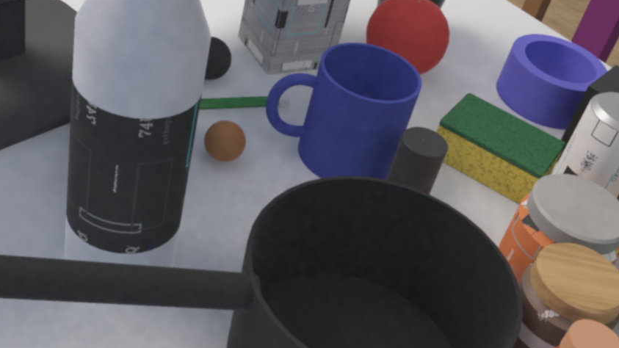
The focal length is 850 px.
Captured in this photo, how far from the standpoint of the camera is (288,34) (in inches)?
31.01

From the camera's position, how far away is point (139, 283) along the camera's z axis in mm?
444

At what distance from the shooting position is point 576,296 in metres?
0.52

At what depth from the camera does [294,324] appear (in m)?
0.58

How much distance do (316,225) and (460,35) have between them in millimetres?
450

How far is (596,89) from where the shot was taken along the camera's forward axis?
751 millimetres

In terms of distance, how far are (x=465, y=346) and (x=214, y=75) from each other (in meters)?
0.34

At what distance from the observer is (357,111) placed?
2.163 feet

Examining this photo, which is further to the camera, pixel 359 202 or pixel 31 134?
pixel 31 134

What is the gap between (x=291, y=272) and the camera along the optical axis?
60.5 centimetres

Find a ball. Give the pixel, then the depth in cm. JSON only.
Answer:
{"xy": [225, 141], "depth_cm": 67.5}

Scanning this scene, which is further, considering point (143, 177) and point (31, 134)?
point (31, 134)

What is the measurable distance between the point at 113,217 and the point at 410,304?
0.23 m

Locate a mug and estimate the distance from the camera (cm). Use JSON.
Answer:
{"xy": [347, 117], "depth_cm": 66.5}

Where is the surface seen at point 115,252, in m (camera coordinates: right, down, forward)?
(-0.124, 0.051, 0.543)

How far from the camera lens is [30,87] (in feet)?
2.30

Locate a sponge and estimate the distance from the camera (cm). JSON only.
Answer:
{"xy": [497, 147], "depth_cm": 72.9}

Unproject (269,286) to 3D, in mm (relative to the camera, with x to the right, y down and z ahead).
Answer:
(-28, 79, 597)

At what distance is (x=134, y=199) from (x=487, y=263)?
22.9cm
